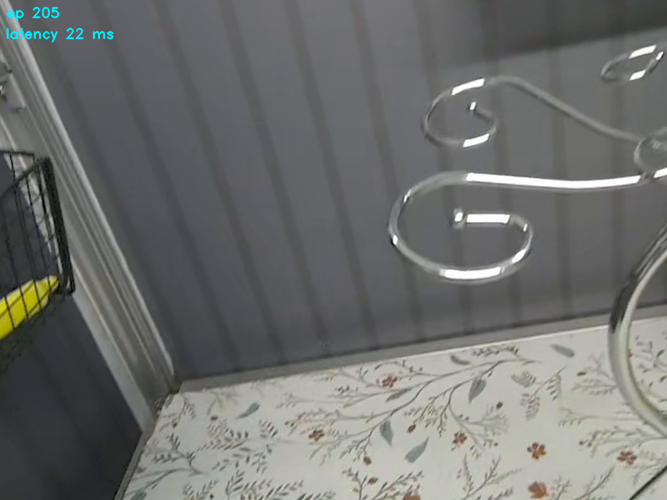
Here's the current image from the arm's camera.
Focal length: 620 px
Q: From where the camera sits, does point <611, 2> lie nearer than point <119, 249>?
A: Yes.
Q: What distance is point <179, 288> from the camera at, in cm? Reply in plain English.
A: Somewhere near 72.0 centimetres.
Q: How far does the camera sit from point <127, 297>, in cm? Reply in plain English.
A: About 71.7 centimetres from the camera.
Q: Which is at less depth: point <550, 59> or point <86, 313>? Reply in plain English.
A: It's point <550, 59>.
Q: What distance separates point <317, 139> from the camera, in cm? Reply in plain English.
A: 61.9 centimetres.
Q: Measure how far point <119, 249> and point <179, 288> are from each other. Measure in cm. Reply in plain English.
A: approx 7.4 centimetres
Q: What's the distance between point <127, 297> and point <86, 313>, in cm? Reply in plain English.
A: Roughly 4.7 centimetres.
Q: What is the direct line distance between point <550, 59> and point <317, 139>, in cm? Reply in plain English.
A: About 23.1 centimetres, straight-line.
